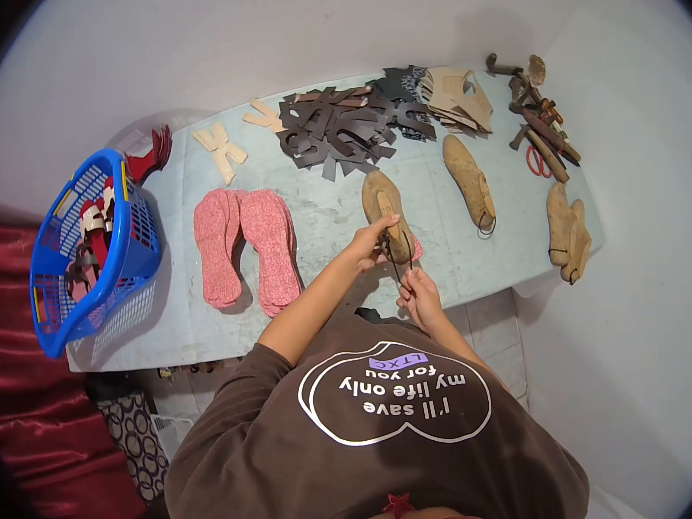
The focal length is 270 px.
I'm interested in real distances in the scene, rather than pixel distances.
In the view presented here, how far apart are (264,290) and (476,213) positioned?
19.58 inches

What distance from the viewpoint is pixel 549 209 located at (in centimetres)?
57.0

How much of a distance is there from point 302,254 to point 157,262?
0.404 metres

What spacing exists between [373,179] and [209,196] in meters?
0.377

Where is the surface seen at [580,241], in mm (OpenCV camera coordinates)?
(629, -50, 510)

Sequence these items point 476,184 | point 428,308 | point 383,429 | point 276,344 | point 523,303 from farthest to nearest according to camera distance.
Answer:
point 523,303 → point 476,184 → point 428,308 → point 276,344 → point 383,429

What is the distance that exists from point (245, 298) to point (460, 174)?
0.574m

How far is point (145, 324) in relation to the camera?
0.564 m

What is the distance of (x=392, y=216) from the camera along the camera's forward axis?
443 millimetres

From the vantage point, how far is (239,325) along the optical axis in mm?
563

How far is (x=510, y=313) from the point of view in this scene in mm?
1254

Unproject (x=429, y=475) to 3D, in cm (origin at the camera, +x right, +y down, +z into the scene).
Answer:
(5.3, 14.3, 12.7)

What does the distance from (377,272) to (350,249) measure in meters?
0.157

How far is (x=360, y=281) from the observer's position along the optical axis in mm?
571

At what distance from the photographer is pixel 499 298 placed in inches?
49.07

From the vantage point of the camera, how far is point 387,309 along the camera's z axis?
1.830 feet

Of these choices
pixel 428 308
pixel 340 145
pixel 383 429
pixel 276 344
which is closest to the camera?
pixel 383 429

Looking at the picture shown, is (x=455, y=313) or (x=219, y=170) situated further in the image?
(x=455, y=313)

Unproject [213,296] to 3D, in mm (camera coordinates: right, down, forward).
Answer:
(-280, 76, 510)

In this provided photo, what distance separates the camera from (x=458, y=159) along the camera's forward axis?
0.567 m

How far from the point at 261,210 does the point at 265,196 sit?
0.032 metres

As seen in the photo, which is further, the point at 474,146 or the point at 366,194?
the point at 474,146

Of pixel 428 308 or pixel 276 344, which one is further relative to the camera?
pixel 428 308
